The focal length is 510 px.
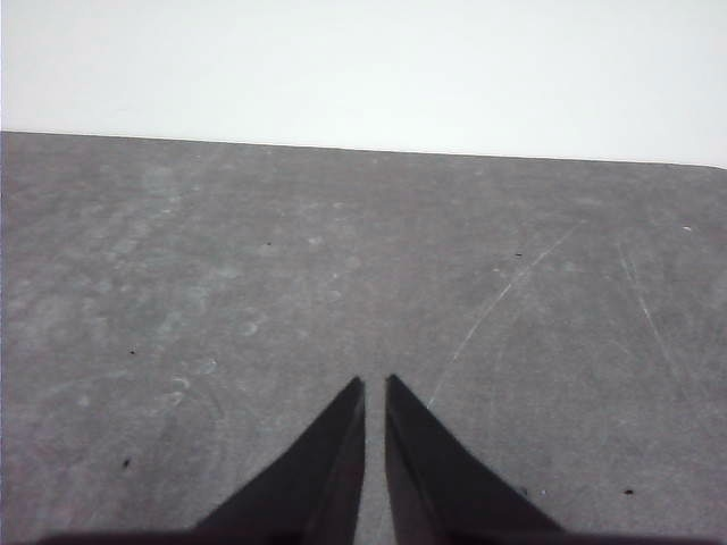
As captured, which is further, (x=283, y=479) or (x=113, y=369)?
(x=113, y=369)

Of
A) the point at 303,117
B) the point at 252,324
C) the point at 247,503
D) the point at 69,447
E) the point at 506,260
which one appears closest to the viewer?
the point at 247,503

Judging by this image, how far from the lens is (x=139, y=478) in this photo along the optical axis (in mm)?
248

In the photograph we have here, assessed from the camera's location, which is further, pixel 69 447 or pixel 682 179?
pixel 682 179

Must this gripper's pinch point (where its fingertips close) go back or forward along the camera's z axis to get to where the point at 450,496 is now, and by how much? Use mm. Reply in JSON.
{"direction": "back", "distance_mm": 50}

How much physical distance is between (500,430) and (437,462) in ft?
0.729

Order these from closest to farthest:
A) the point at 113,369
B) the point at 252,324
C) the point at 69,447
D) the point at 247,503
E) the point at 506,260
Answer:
the point at 247,503
the point at 69,447
the point at 113,369
the point at 252,324
the point at 506,260

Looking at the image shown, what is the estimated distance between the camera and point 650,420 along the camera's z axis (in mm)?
301

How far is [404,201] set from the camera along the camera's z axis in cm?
56.3

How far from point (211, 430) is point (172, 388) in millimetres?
43

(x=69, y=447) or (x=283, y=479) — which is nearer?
(x=283, y=479)

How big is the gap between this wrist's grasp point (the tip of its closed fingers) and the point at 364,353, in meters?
0.217

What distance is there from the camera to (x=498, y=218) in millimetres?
537

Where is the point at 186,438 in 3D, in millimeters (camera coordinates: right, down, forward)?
(-98, 88, 270)

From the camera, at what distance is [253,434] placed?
27.5 centimetres

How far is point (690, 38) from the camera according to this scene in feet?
2.018

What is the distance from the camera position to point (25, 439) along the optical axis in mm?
263

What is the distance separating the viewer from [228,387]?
11.96 inches

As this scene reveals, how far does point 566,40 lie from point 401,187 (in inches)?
10.70

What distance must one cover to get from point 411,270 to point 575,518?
23.3 centimetres

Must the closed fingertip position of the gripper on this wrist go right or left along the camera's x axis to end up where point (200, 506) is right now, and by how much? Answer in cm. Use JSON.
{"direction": "left", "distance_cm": 8.0}

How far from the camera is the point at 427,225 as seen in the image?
51.3 centimetres

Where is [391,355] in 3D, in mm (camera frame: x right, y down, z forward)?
(12, 56, 338)

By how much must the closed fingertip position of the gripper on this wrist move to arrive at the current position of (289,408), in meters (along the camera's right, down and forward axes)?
(-0.049, 0.049, 0.170)

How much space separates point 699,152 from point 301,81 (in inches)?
21.18

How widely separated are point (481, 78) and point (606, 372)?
441 millimetres

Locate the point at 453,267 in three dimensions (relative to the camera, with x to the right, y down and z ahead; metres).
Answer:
(0.070, -0.003, 0.443)
